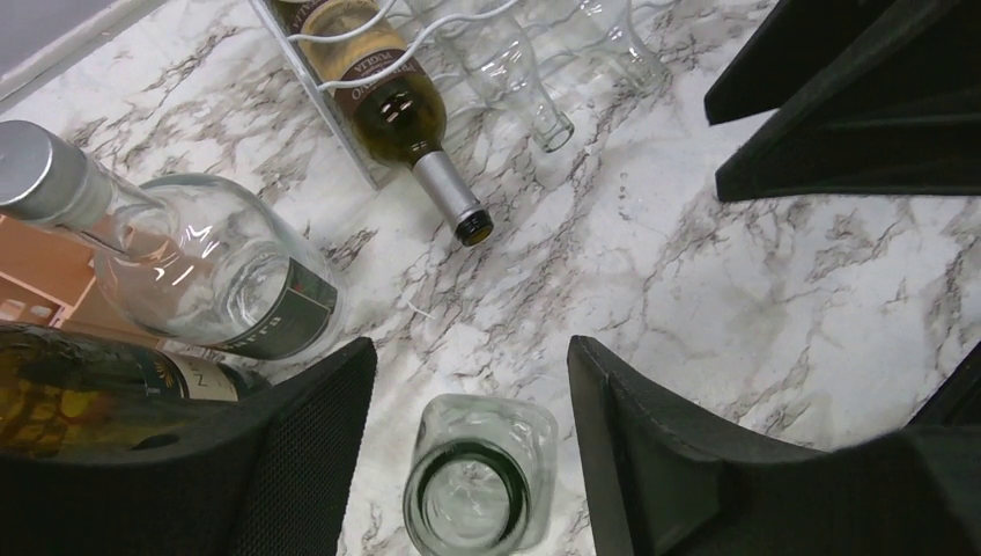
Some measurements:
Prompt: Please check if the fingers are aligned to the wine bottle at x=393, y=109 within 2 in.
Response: No.

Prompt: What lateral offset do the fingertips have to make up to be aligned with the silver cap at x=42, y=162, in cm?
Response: 14.6 cm left, roughly.

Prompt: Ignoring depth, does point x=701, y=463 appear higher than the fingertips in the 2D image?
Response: No.

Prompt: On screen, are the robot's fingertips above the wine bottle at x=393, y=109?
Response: No.

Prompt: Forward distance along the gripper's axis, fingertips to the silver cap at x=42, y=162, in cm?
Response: Around 6.0 cm to go.

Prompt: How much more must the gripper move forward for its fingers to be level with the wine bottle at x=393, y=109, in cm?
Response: It's 24.3 cm.

